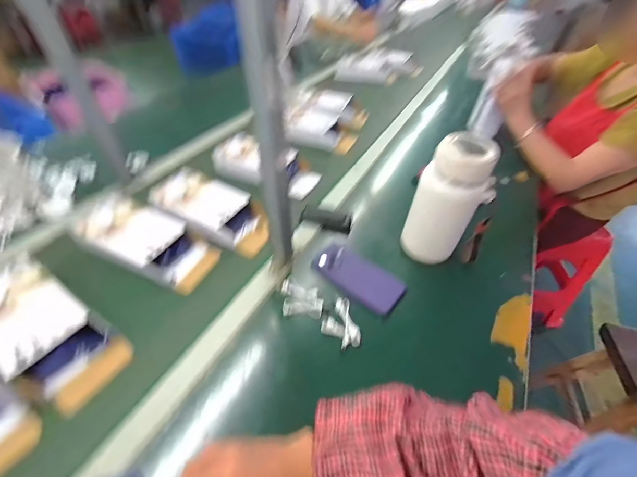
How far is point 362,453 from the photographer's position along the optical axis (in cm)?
30.6

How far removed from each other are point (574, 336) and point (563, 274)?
27.5cm

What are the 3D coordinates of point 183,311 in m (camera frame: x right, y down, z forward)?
(-0.350, 0.187, 0.764)

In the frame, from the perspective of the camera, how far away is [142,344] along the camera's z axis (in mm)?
668

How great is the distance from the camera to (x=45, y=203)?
610mm

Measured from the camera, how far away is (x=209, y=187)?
0.611m

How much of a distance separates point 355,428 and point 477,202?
1.193 feet

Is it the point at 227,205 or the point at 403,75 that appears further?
the point at 403,75

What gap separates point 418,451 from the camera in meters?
0.322

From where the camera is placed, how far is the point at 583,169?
2.531 ft

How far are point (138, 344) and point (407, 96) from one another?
1.287m

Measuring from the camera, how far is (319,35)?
152.4cm

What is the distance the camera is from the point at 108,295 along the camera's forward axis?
2.078ft

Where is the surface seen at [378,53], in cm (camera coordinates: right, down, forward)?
(24.3, -74.9, 119.7)

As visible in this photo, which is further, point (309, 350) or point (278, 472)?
point (309, 350)

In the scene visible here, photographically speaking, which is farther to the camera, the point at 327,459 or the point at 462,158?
the point at 462,158

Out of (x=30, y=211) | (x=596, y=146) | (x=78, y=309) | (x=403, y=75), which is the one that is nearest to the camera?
(x=78, y=309)

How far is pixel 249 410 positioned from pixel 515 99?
3.495 ft

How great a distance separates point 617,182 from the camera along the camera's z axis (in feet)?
2.486

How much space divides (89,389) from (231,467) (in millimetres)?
235

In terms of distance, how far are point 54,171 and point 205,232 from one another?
430 millimetres

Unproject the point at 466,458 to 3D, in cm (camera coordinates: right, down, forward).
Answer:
(14.4, 21.4, 29.3)

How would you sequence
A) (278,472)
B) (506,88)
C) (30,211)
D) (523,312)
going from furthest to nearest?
(506,88) → (30,211) → (523,312) → (278,472)
